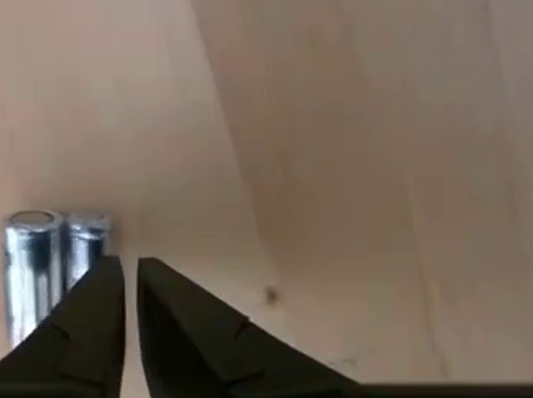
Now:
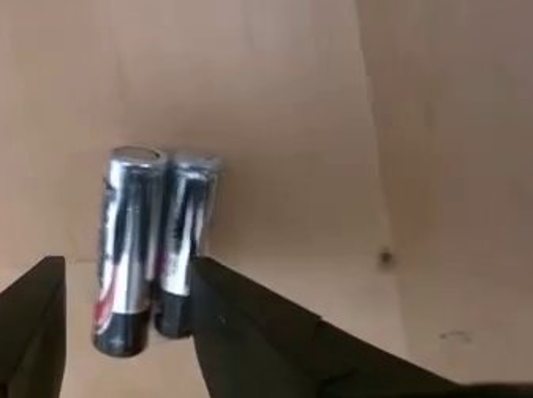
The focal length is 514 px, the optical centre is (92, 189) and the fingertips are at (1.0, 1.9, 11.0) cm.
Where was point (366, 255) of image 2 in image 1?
[255, 293]
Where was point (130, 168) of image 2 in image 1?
[25, 234]
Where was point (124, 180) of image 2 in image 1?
[20, 246]
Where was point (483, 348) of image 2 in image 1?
[367, 369]
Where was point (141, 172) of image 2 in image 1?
[36, 237]
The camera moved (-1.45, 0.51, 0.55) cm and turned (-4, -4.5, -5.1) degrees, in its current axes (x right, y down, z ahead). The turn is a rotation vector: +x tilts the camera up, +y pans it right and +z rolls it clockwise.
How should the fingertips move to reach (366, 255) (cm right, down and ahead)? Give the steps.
Match in image 1: (255, 293)
Lens distortion: small
Corrected for the turn = (255, 293) rotated by (4, 4.5, 5.1) degrees = (290, 275)
Disparity in x = 290 - 366 = -76 px
Pixels from centre = 290 - 92 = 198 px
Depth = (focal length * move right - pixels from centre * move ahead) / disparity = (514 * (-1.45) - 198 * 0.55) / (-76) = (-745.3 - 108.9) / (-76) = -854.2 / (-76) = 11.2 cm
Right of the camera = (x - centre x) * depth / focal length = (366 - 92) * 11.2 / 514 = 6.0 cm
Down from the camera = (y - centre y) * depth / focal length = (255 - 189) * 11.2 / 514 = 1.4 cm
Offset = (right, down, depth) - fingertips = (6.0, 1.4, 11.2) - (1.0, 1.9, 11.0) = (5.0, -0.5, 0.2) cm
Would closing now pinch that exact spot? maybe
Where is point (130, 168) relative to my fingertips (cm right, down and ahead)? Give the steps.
Match in image 1: (25, 234)
Lens distortion: small
Corrected for the turn = (25, 234) rotated by (4, 4.5, 5.1) degrees = (64, 194)
Disparity in x = 64 - 130 = -66 px
Pixels from centre = 64 - 92 = -28 px
Depth = (focal length * move right - pixels from centre * move ahead) / disparity = (514 * (-1.45) - (-28) * 0.55) / (-66) = (-745.3 - (-15.4)) / (-66) = -729.9 / (-66) = 11.1 cm
Right of the camera = (x - centre x) * depth / focal length = (130 - 92) * 11.1 / 514 = 0.8 cm
Down from the camera = (y - centre y) * depth / focal length = (168 - 189) * 11.1 / 514 = -0.5 cm
Offset = (right, down, depth) - fingertips = (0.8, -0.5, 11.1) - (1.0, 1.9, 11.0) = (-0.2, -2.4, 0.1) cm
Would closing now pinch that exact spot? no
